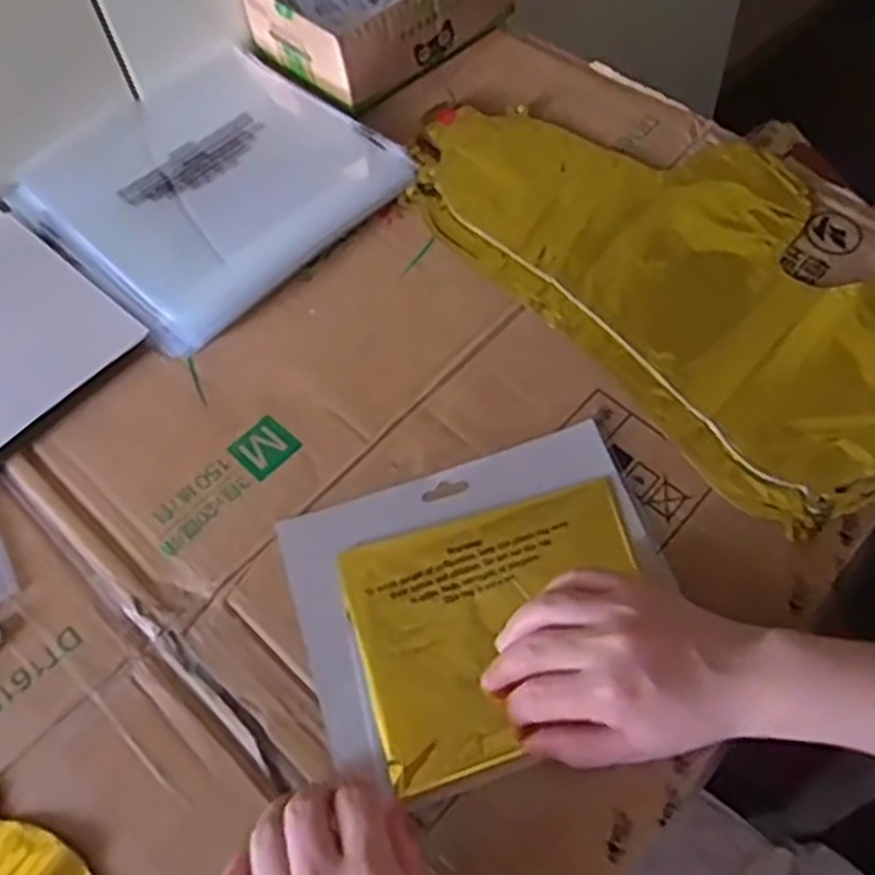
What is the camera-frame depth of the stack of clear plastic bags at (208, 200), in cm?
64.7
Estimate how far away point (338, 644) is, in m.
0.473
